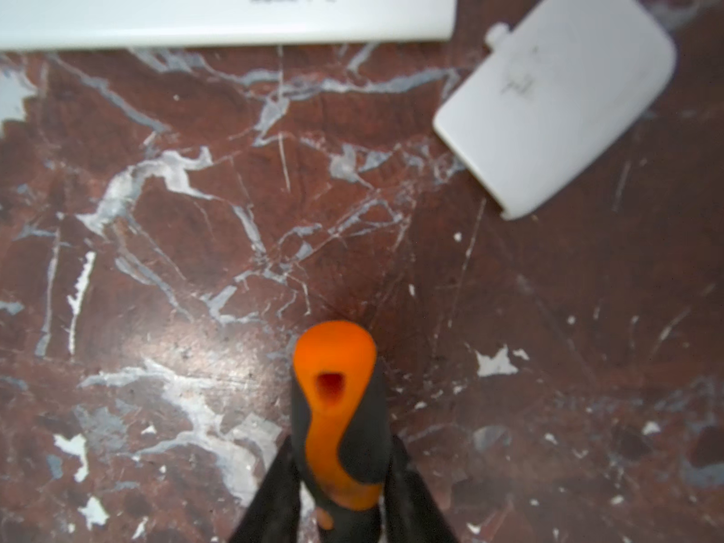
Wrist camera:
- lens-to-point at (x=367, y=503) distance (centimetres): 7
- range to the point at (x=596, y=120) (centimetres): 8
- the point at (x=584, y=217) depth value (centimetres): 9
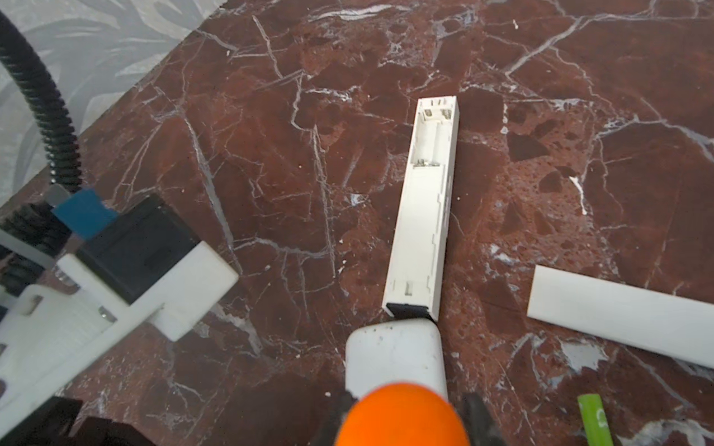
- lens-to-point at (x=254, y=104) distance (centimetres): 39
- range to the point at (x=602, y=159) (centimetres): 23
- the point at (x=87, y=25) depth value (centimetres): 51
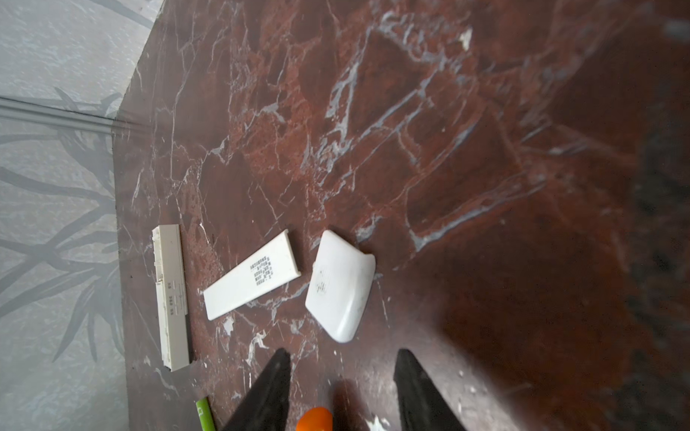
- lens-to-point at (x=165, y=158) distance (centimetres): 33
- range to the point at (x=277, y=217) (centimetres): 17
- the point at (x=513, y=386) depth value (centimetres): 9
